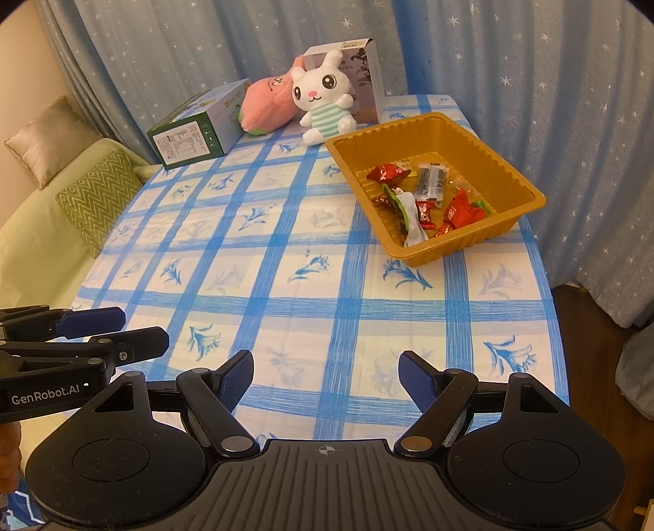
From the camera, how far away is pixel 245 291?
1.297 ft

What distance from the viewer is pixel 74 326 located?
0.511 ft

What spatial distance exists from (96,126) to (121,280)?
1.39 metres

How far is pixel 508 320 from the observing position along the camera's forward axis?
0.931ft

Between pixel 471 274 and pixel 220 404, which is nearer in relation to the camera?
pixel 220 404

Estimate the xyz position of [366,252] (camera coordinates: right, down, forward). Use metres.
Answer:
(0.052, -0.038, 0.388)

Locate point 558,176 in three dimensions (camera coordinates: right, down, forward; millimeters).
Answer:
(688, -314, 669)

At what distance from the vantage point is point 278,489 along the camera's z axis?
0.146 ft

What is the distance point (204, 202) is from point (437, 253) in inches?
17.50

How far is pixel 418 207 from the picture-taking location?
383 millimetres

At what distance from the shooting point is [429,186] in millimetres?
397

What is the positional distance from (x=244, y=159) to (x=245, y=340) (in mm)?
446

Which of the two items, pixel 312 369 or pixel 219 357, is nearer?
pixel 312 369

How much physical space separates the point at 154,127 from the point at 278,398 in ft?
2.41

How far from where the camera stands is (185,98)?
0.99 metres

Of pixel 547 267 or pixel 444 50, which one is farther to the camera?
pixel 547 267

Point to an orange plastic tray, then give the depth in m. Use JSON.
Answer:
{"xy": [511, 172], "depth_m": 0.325}

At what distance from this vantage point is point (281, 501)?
0.04 metres
